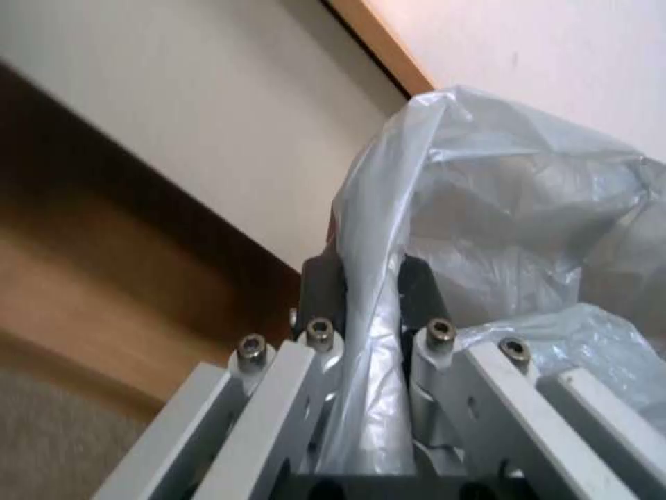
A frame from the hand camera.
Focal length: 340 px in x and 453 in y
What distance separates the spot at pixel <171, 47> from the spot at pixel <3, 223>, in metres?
approx. 0.314 metres
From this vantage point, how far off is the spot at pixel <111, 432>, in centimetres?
approx. 38.9 centimetres
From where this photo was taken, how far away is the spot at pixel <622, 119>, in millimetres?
approx. 595 millimetres
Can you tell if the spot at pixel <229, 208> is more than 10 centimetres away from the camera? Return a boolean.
true
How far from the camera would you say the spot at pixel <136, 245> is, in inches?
approx. 18.4 inches
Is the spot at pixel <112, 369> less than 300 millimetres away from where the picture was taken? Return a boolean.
false
